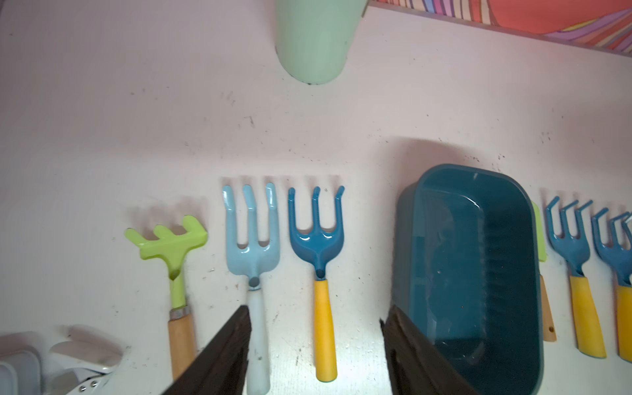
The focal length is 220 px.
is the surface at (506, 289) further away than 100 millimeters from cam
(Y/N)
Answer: Y
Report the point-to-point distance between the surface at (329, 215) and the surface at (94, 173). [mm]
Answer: 286 millimeters
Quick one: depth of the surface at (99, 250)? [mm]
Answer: 248 millimeters
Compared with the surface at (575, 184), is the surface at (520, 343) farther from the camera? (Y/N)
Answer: N
